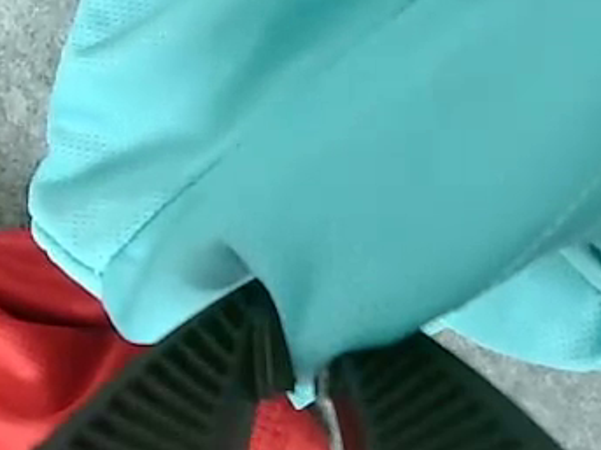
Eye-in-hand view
Quick one: depth of the surface at (358, 4)? Give it in millimeters.
=> 142 millimetres
Is the surface at (233, 121) further back in the scene than the surface at (530, 447)? (yes/no)
=> yes
Distance from camera to the surface at (284, 35): does it exceed 200 millimetres? (yes/no)
=> no
For my depth test, please say which of the surface at (296, 344) and the surface at (284, 63) is the farther object.
=> the surface at (284, 63)
What's the depth of the surface at (260, 16) in this frame? Give it in millimeters.
=> 146 millimetres
Find the distance between the surface at (296, 344) and the surface at (284, 35). Give it in millimeters.
=> 58 millimetres
